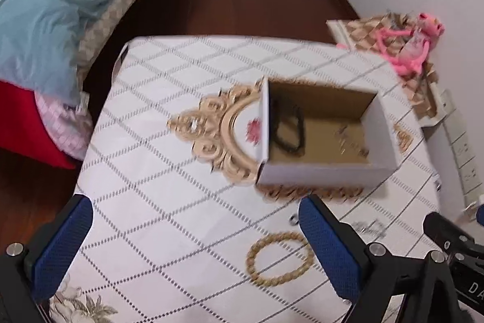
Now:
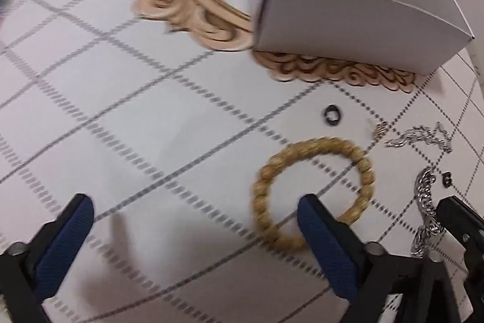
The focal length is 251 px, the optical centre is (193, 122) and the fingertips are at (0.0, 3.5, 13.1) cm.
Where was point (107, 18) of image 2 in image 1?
[175, 154]
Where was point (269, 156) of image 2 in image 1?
[257, 240]
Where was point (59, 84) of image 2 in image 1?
[147, 192]
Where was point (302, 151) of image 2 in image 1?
[273, 238]
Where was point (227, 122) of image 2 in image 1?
[238, 222]
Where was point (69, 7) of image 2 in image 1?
[149, 139]
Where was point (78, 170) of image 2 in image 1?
[158, 240]
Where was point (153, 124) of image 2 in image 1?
[201, 221]
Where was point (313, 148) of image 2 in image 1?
[279, 237]
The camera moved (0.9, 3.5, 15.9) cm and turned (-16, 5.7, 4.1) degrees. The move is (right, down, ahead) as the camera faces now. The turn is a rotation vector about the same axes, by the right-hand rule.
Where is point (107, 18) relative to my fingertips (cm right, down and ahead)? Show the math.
Match in image 1: (175, 154)
Lens distortion: too large to triangulate
Estimated depth: about 17.9 cm
Right of the camera: about -6.9 cm
Down from the camera: about -8.3 cm
From the fingertips = (right, down, depth) - fingertips = (-6.9, -8.3, 17.9) - (0.0, 3.5, 13.1) = (-6.9, -11.8, 4.8) cm
Between the fingers? no
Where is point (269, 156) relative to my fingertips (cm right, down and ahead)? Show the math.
Match in image 1: (257, 240)
Lens distortion: too large to triangulate
Estimated depth: about 14.1 cm
Right of the camera: about 4.4 cm
Down from the camera: about 2.0 cm
From the fingertips = (right, down, depth) - fingertips = (4.4, 2.0, 14.1) - (0.0, 3.5, 13.1) = (4.4, -1.5, 1.0) cm
Between the fingers? maybe
